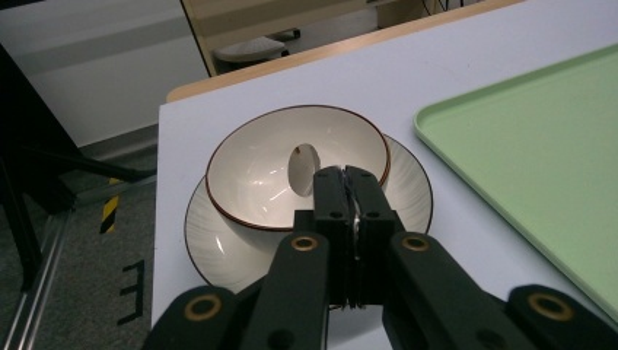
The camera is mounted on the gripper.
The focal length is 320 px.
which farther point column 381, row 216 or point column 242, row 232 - point column 242, row 232
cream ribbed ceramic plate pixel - column 219, row 244
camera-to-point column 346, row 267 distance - 82 millimetres
